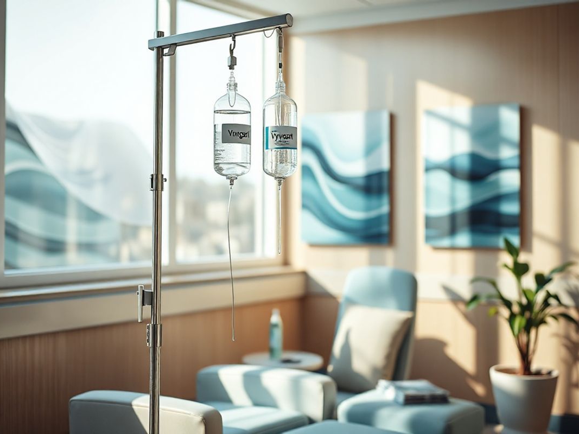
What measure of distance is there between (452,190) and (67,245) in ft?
7.59

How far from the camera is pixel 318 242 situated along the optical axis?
486cm

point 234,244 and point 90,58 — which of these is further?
point 234,244

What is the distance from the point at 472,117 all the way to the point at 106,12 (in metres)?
2.22

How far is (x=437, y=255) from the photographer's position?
449 centimetres

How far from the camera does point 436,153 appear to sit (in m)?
4.47

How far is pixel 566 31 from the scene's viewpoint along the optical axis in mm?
4115

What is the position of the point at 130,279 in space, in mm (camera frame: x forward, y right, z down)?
(3724, -830, 327)

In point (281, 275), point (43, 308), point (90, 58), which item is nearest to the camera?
point (43, 308)

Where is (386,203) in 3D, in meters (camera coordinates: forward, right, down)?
(4.62, 0.63, -0.09)

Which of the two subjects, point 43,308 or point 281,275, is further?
point 281,275

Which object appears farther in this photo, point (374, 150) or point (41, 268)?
point (374, 150)

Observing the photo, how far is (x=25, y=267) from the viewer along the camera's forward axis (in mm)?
3276

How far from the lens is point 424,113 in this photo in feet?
14.9

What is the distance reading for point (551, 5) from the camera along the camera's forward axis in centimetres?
415

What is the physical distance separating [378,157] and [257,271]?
42.6 inches

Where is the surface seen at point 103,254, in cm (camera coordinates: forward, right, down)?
(368, -96, 19)

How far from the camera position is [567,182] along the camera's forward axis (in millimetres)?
4115

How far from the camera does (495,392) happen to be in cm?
396

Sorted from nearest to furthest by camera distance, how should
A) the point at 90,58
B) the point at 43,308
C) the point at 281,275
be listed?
the point at 43,308
the point at 90,58
the point at 281,275

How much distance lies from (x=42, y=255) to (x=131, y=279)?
0.52 m

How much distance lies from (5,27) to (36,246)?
0.99 m

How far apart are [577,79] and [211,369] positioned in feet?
8.56
